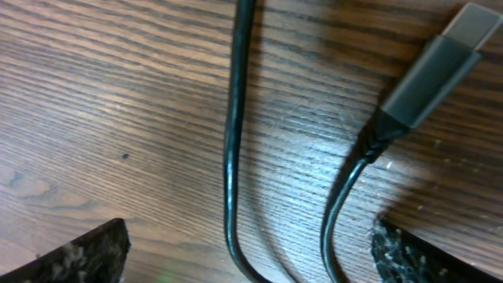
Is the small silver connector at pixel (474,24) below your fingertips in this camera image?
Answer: no
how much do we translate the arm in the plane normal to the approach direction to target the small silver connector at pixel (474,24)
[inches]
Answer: right: 2.0 inches, then up: 2.8 inches
